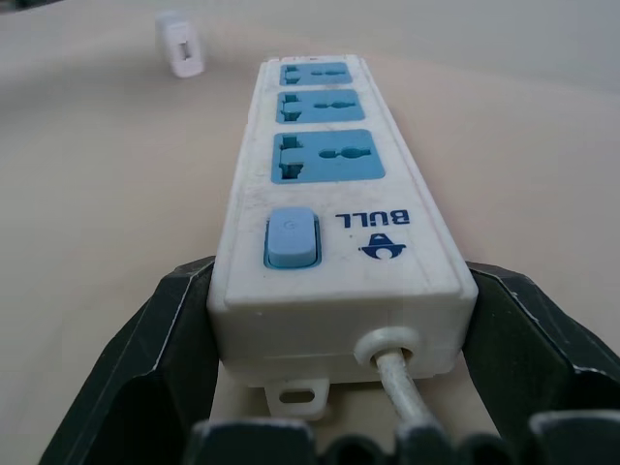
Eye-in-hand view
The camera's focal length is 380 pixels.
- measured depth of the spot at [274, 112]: 14.7 centimetres
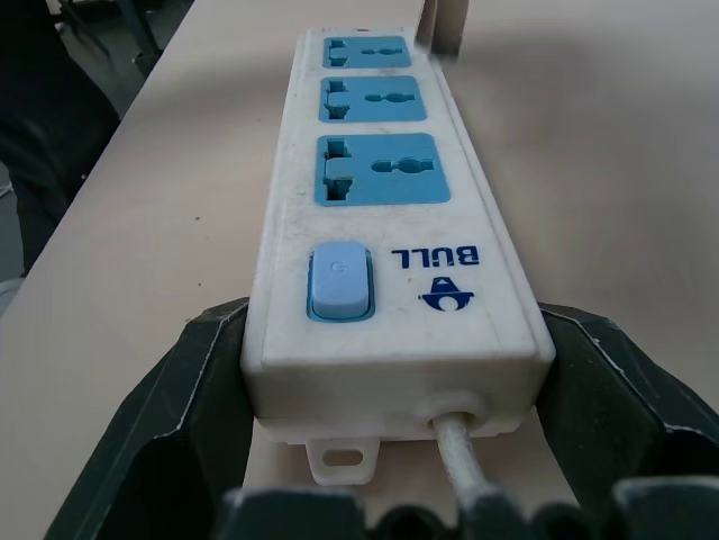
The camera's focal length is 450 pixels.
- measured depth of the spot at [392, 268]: 9.0 centimetres
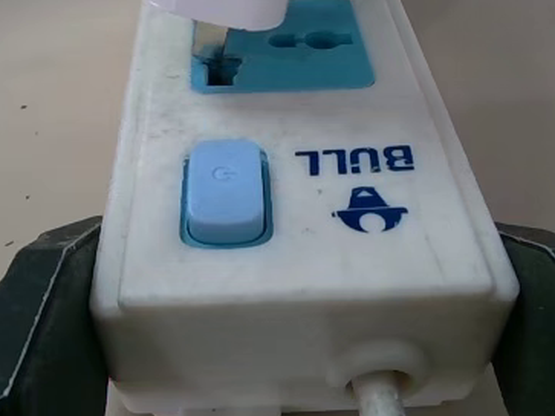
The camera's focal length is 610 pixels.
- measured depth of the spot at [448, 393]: 9.1 centimetres
